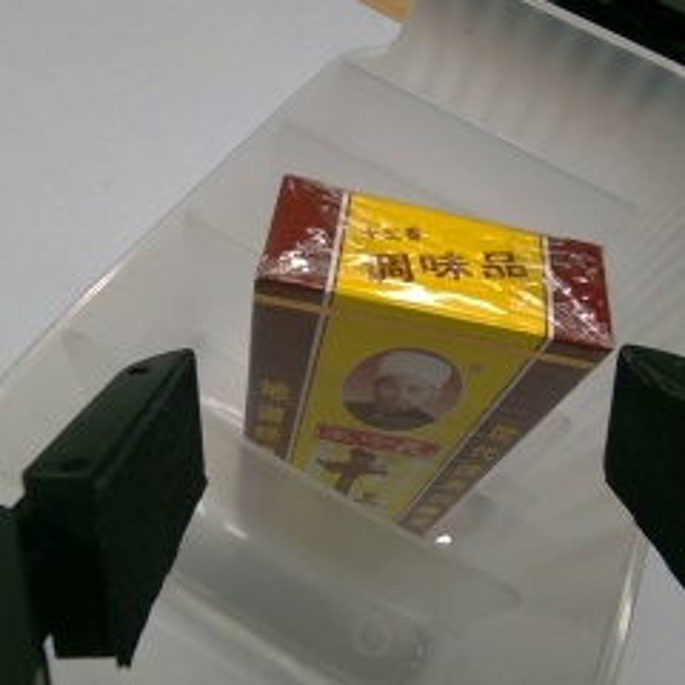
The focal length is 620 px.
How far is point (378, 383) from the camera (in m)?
0.121
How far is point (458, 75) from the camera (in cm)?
26.1
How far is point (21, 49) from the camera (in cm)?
29.5
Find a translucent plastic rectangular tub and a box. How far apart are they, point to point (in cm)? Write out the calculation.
Translucent plastic rectangular tub: at (389, 609), depth ≈ 19.4 cm
Box: at (432, 312), depth ≈ 10.1 cm
Offset across the image ≈ 8.9 cm
Depth offset = 19.4 - 10.1 = 9.3 cm
Straight-line distance = √(offset across the image² + depth offset²) = √(8.9² + 9.3²) = 12.9 cm
